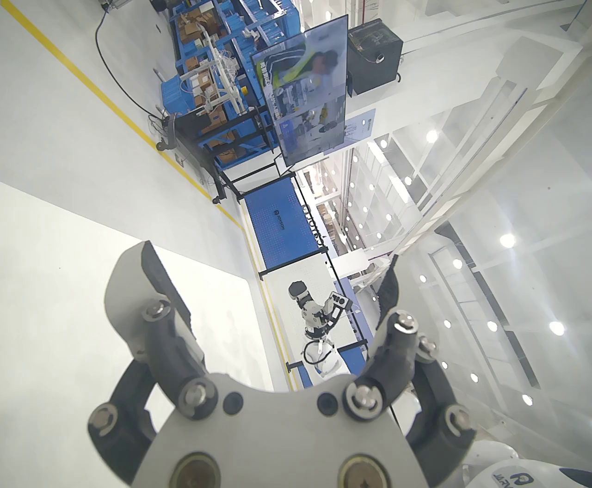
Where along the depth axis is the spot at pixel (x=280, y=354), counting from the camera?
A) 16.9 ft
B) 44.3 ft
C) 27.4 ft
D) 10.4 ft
D) 10.4 ft
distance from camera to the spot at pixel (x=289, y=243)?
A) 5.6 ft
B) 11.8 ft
B) 11.8 ft
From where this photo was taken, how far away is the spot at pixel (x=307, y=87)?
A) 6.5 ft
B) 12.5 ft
A) 6.5 ft
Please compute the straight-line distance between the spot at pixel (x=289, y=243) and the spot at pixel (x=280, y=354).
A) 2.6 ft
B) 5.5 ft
B) 5.5 ft
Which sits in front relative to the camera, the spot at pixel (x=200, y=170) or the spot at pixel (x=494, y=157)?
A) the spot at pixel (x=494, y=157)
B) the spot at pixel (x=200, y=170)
B) the spot at pixel (x=200, y=170)
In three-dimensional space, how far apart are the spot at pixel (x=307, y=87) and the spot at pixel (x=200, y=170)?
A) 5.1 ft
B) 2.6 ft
A) 5.1 ft
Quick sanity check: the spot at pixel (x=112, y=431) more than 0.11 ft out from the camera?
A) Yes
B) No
A) Yes
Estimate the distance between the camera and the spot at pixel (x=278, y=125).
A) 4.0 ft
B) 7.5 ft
B) 7.5 ft
